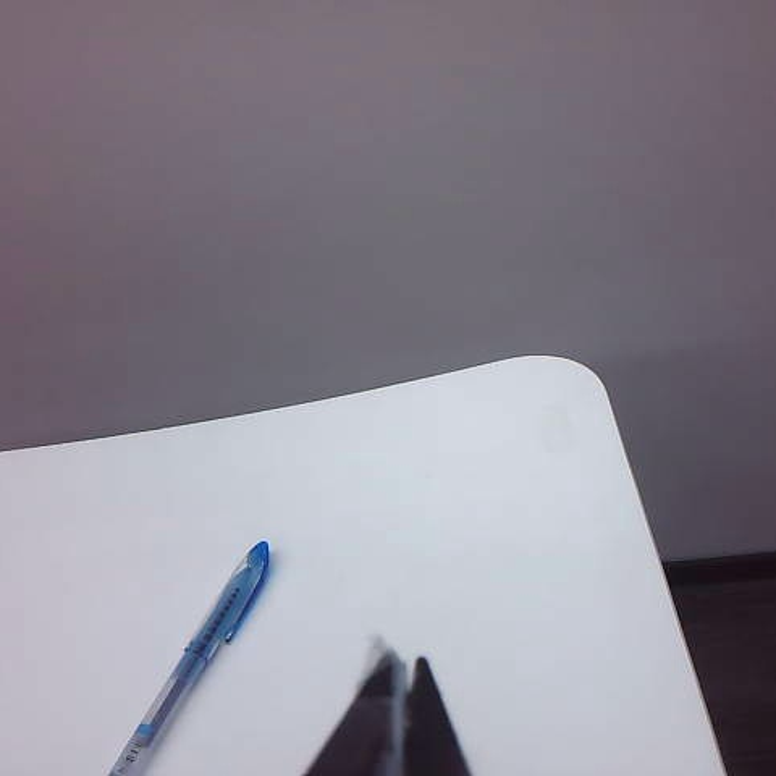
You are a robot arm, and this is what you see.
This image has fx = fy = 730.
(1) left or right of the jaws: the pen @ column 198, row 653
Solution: Left.
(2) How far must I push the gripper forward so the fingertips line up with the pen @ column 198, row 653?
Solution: 16.0 cm.
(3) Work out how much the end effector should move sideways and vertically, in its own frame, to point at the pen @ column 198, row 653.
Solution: Left by 12.1 cm / down by 20.0 cm.
